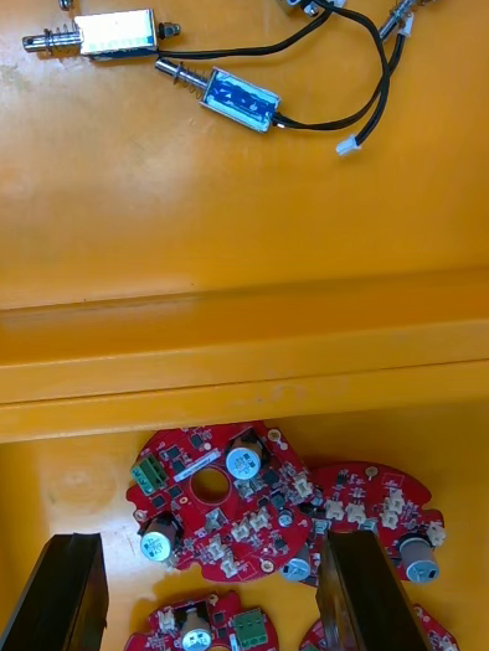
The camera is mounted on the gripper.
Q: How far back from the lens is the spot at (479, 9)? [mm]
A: 203 millimetres
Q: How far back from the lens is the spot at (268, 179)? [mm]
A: 216 millimetres
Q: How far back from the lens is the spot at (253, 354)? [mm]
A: 171 millimetres
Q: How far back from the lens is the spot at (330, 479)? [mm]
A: 245 millimetres
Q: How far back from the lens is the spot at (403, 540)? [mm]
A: 258 millimetres
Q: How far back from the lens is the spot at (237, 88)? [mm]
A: 194 millimetres
